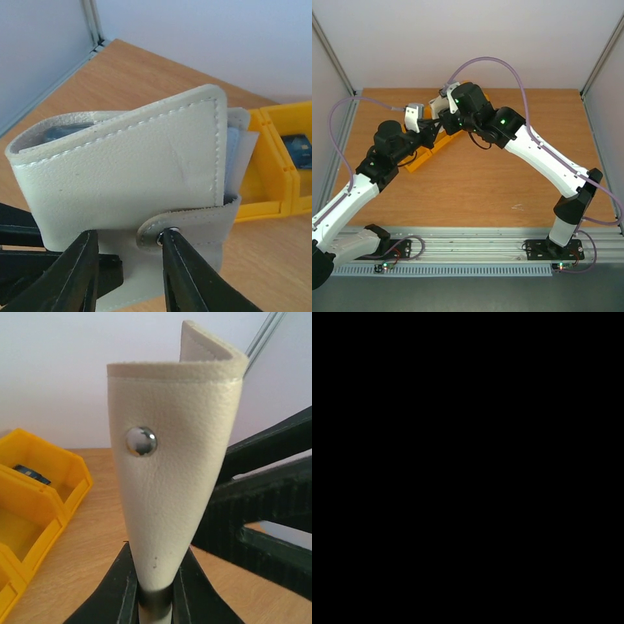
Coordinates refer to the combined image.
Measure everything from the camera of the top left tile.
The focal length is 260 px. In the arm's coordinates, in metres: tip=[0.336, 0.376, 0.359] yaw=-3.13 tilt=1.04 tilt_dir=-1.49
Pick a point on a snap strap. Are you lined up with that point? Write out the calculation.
Snap strap: at (196, 221)
Going straight down, the gripper lands at: (130, 245)
Offset right in the image: about 0.025 m
Offset up in the image: about 0.007 m
Image right, in the arm's axes = (cos(yaw), sin(yaw)) = (cos(-3.13), sin(-3.13)) = (-1.000, -0.012)
Image up, in the arm's axes = (-sin(yaw), cos(yaw)) = (0.012, -1.000)
Move = offset right * image right + offset up * image up = 0.025 * (-1.000, -0.012) + 0.007 * (0.012, -1.000) = (-0.025, -0.007) m
Goal = tip + move = (0.336, 0.376) + (-0.025, -0.007) = (0.311, 0.369) m
Length of the move = sqrt((-0.025)^2 + (-0.007)^2) = 0.026 m
Lined up (within 0.02 m)? 0.026 >= 0.02, so no
